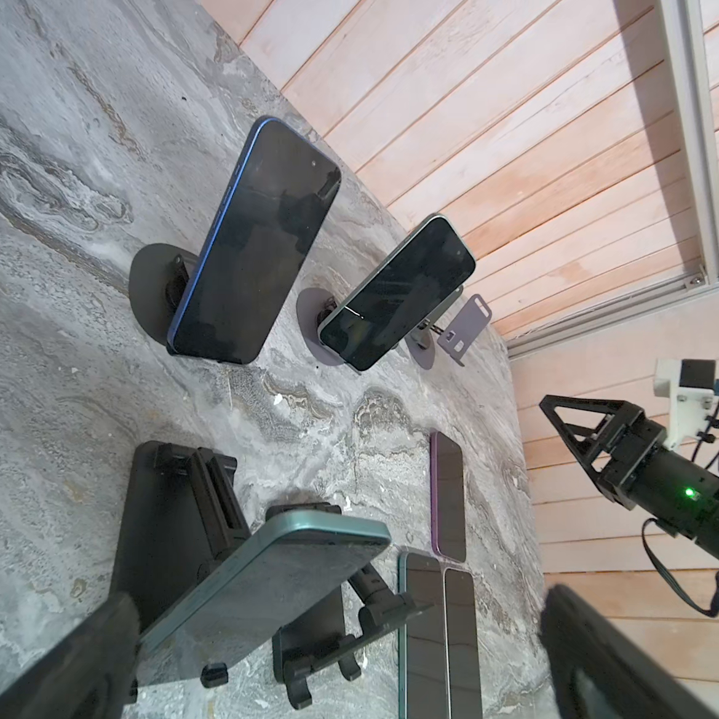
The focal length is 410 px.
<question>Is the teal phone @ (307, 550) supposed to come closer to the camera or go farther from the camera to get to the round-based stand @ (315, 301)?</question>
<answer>Farther</answer>
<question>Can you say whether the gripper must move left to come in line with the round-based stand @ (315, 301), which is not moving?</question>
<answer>Yes</answer>
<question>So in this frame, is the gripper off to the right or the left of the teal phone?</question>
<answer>Right</answer>
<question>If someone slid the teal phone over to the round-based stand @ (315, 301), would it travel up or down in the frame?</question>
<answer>Up</answer>
